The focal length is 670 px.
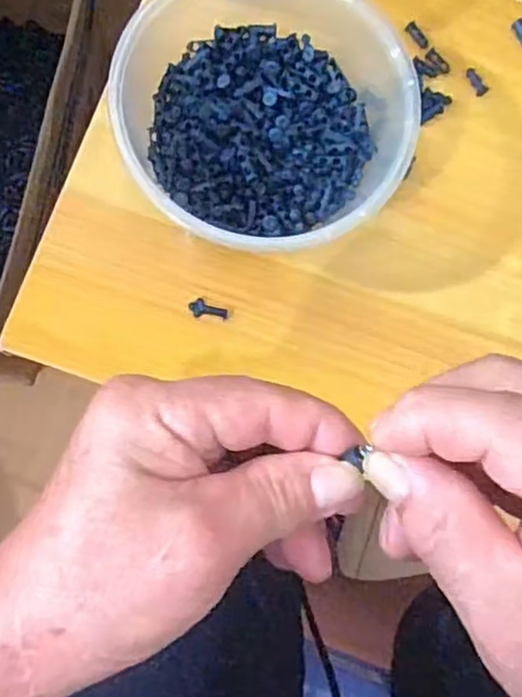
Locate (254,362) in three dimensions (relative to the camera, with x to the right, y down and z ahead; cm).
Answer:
(-0.3, 0.7, 35.2)

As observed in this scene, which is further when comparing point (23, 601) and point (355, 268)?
point (355, 268)

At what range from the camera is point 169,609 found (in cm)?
18.1

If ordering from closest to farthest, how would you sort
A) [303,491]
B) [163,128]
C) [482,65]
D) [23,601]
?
[23,601] < [303,491] < [163,128] < [482,65]

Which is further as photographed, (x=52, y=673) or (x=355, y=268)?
(x=355, y=268)

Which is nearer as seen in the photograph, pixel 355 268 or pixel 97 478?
pixel 97 478

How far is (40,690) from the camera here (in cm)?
18.2

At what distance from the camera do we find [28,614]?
0.179 meters

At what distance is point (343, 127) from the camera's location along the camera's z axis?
349mm

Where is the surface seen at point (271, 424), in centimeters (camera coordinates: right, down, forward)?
(0.3, 2.3, 20.6)

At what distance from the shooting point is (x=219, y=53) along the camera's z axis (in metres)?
0.342

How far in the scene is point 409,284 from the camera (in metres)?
0.361

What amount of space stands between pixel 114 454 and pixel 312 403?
63 millimetres

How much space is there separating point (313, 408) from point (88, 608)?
87mm

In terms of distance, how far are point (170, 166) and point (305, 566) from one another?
209mm

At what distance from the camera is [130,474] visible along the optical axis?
0.186 meters

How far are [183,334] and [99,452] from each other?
16.6 cm

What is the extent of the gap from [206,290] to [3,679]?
8.62 inches

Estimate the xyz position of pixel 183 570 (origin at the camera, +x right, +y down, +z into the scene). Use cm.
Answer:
(-2.1, 6.0, 18.1)

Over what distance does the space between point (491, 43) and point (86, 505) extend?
0.348 m

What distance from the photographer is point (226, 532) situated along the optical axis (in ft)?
0.615

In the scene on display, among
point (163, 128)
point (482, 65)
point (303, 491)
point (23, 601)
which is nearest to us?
point (23, 601)

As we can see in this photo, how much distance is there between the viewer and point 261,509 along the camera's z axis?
19.7 cm
